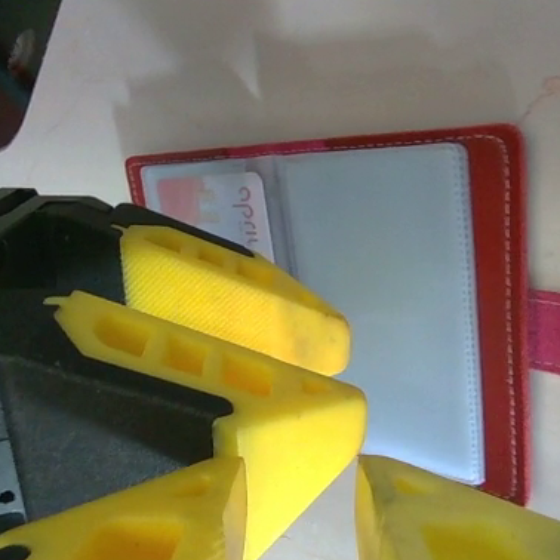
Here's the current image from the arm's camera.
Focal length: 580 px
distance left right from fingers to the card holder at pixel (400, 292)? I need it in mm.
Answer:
right 28 millimeters
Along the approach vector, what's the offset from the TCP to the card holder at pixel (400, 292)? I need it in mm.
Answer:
about 74 millimeters
